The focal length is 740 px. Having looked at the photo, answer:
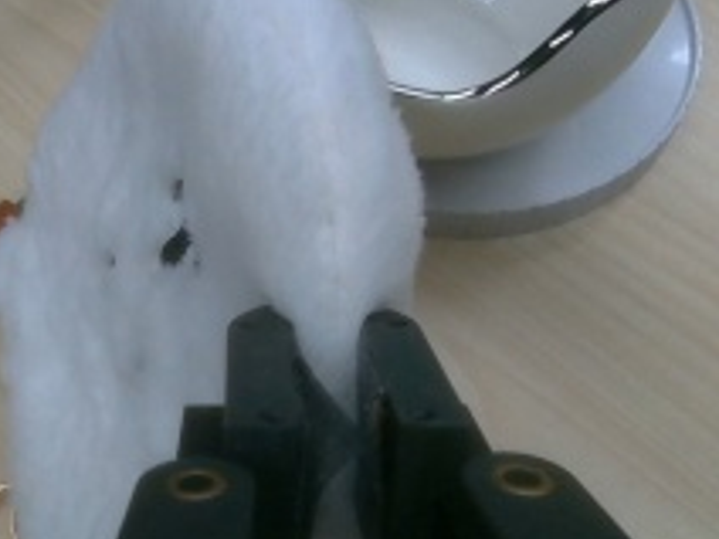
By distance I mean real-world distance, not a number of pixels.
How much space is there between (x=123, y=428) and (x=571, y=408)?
0.14m

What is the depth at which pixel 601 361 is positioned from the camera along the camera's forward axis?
0.24m

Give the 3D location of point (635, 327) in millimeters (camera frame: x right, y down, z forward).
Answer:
(84, 18, 243)

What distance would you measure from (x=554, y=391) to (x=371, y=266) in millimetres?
149

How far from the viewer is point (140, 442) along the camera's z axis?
135mm

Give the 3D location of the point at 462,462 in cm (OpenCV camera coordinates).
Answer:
(1.0, 2.0, 7.7)

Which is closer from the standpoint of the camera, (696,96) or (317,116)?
(317,116)

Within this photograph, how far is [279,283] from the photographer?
0.10 metres

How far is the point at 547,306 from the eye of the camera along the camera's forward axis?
0.24 metres

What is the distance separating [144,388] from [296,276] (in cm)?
5.6

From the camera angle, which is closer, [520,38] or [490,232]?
[490,232]

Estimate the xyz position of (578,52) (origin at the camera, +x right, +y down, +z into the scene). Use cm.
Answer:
(5.4, -5.5, 20.0)

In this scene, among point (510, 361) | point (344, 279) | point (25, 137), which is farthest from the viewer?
point (25, 137)

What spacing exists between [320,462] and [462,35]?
9.02 inches

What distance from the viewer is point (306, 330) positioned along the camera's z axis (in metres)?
0.10

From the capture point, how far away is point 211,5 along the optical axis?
0.11 meters

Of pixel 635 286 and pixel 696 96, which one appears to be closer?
pixel 635 286

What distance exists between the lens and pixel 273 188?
99 mm

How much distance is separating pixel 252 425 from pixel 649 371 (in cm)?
18.8

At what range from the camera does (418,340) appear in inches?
3.67

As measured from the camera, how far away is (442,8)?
293 millimetres

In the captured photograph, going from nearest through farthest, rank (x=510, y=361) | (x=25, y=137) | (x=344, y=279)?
1. (x=344, y=279)
2. (x=510, y=361)
3. (x=25, y=137)

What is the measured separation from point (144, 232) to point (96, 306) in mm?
27
